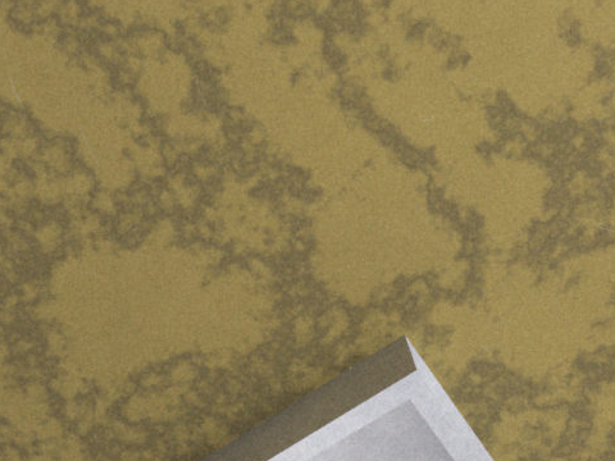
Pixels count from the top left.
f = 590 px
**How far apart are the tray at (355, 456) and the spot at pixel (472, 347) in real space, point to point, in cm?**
roughly 6.3 cm

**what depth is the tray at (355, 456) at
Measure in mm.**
Roughly 231 mm.

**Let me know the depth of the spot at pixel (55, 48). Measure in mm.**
It's 195 mm away.

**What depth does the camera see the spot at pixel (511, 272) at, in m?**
Somewhere near 0.214 m.

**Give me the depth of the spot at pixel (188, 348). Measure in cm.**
Somewhere near 22.3 cm.

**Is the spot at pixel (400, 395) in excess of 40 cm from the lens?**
no

